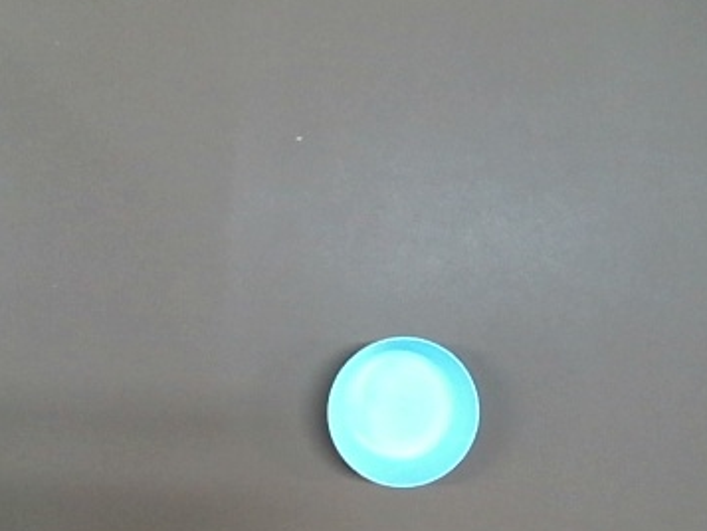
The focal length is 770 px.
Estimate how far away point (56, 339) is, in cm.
64.9
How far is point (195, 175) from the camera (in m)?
0.638
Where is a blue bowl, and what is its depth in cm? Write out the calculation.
Pixel: (403, 407)
Opposite edges: (327, 412), (478, 412)
Size in the image = 478 - 327 = 151 px
Actual size ≈ 12.2 cm
Depth = focal length × actual size / size in the image = 770 × 12.2 / 151 = 62.2 cm
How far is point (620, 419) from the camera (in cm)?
65.4
